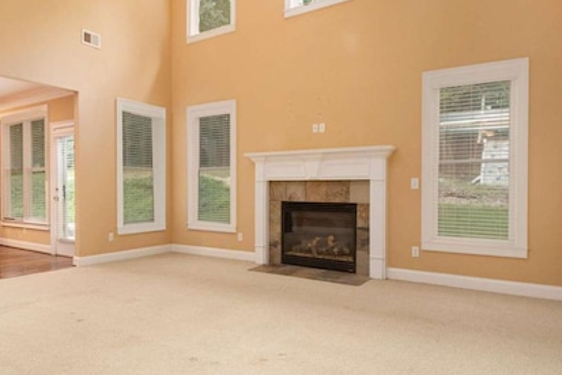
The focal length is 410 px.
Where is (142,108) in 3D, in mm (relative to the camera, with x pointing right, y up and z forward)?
(-2359, 1337, 6823)

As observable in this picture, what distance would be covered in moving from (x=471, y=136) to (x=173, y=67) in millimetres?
4932

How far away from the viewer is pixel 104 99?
6155 mm

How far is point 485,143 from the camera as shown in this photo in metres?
5.12

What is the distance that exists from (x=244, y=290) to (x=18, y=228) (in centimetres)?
543

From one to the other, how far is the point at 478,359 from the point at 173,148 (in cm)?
580

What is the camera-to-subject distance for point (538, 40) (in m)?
4.90

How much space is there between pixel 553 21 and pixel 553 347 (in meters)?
3.39

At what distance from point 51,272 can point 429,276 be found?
16.2ft

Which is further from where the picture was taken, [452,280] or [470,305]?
[452,280]

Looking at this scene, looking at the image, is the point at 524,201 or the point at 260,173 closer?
the point at 524,201

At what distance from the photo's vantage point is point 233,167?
674 cm

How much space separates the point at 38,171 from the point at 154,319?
541cm

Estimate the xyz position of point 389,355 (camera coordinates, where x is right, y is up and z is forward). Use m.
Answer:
(0.73, -1.16, 2.91)

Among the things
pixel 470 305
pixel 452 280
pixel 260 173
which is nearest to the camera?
pixel 470 305

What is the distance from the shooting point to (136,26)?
22.2ft

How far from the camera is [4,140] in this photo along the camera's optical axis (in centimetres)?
775

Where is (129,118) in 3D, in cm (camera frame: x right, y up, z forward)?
(-253, 114, 670)

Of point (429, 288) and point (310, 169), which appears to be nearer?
point (429, 288)

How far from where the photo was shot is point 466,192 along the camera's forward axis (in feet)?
17.0

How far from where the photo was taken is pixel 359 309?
405cm

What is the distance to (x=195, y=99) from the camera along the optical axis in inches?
281

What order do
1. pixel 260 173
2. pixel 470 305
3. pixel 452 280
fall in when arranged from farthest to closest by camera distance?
pixel 260 173
pixel 452 280
pixel 470 305
